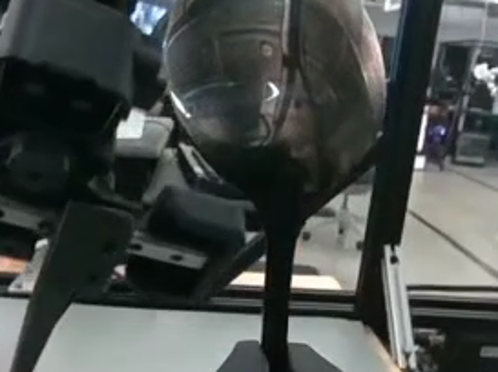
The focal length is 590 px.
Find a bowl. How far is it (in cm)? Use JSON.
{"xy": [270, 59], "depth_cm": 9.3}
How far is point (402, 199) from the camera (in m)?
0.701
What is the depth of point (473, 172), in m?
5.407
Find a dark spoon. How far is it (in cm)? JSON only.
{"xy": [270, 97], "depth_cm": 9.3}
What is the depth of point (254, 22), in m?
0.094
